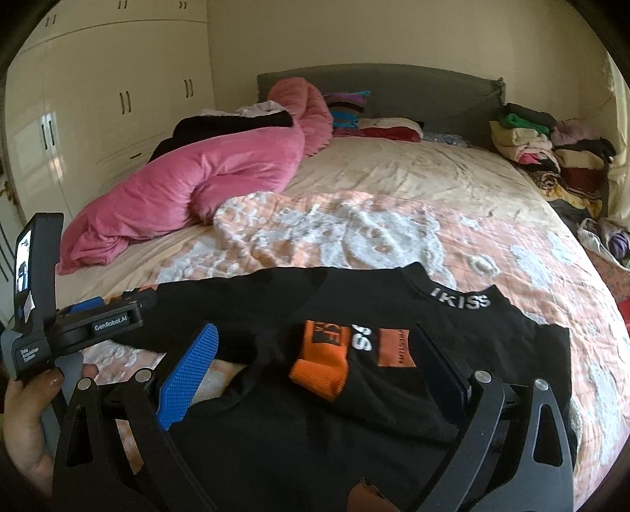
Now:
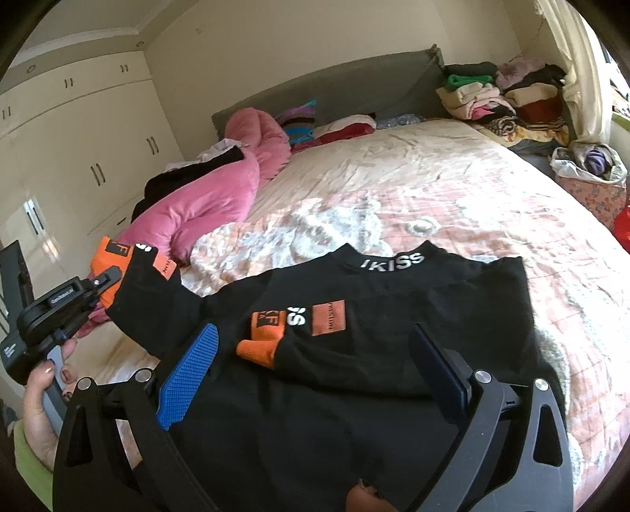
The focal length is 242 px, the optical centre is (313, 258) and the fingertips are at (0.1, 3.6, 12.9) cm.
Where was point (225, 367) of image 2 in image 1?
[261, 383]
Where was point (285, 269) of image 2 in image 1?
[342, 271]
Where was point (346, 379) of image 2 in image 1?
[418, 426]
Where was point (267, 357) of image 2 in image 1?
[331, 388]
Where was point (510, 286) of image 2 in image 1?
[557, 354]
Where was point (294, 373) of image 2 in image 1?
[360, 413]
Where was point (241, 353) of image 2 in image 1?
[296, 376]
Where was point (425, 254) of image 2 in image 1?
[491, 299]
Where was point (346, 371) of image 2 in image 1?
[418, 417]
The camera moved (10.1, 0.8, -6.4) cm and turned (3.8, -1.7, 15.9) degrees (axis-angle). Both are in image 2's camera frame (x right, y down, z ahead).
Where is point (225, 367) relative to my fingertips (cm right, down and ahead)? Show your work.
Same point in image 1: (261, 383)
Lens distortion: too large to triangulate
Depth by eye ~ 26.0 cm
Right of the camera ~ -10.7 cm
Down from the camera ~ 13.3 cm
From the fingertips = (right, down, depth) - fingertips = (-10.7, 13.3, 26.0) - (0.1, 3.6, 12.9) = (-10.8, 9.7, 13.1) cm
Would the fingertips close on that exact spot? no
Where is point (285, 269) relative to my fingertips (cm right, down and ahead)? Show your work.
Same point in image 1: (342, 271)
Lens distortion: small
Corrected for the turn = (342, 271) rotated by (-3.8, 1.7, -15.9) degrees = (354, 278)
Disparity in x = 354 - 285 = 69 px
Pixels from centre = 354 - 313 = 41 px
Depth = (focal length * move right - pixels from centre * move ahead) / disparity = (242 * 10.1 - 41 * (-6.4)) / 69 = (2444.2 - (-262.4)) / 69 = 2706.6 / 69 = 39.2 cm
Right of the camera = (x - centre x) * depth / focal length = (285 - 313) * 39.2 / 242 = -4.5 cm
Down from the camera = (y - centre y) * depth / focal length = (269 - 258) * 39.2 / 242 = 1.8 cm
From the fingertips = (right, down, depth) - fingertips = (-4.5, 1.8, 39.2) - (0.1, 3.6, 12.9) = (-4.6, -1.8, 26.3) cm
Would the fingertips close on that exact spot? no
